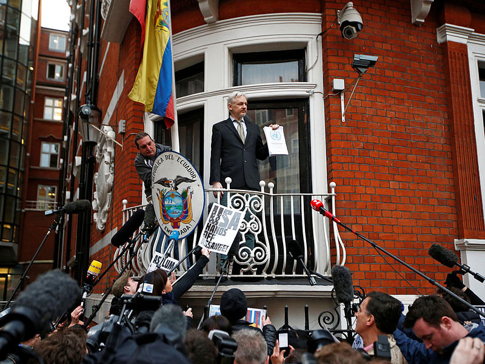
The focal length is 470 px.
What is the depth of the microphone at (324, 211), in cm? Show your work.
Edges: (311, 201), (340, 222)
Actual span across the line of sight: about 37.1 cm
Apparent span = sqrt((340 - 311)^2 + (222 - 201)^2) = 36 px
Depth = focal length * actual span / apparent span = 470 * 37.1 / 36 = 484.4 cm
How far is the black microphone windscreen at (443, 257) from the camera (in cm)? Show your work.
Edges: (429, 248), (457, 263)
Actual span across the line of sight: about 31.1 cm
Apparent span = sqrt((457 - 429)^2 + (263 - 248)^2) = 32 px
Depth = focal length * actual span / apparent span = 470 * 31.1 / 32 = 456.8 cm
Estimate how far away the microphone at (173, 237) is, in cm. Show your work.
Edges: (175, 229), (175, 244)
Actual span across the line of sight: about 16.2 cm
Apparent span = 244 - 229 = 15 px
Depth = focal length * actual span / apparent span = 470 * 16.2 / 15 = 507.6 cm
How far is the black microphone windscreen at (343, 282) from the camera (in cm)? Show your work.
Edges: (340, 265), (345, 304)
Actual span across the line of sight: about 30.2 cm
Apparent span = sqrt((345 - 340)^2 + (304 - 265)^2) = 39 px
Depth = focal length * actual span / apparent span = 470 * 30.2 / 39 = 363.9 cm
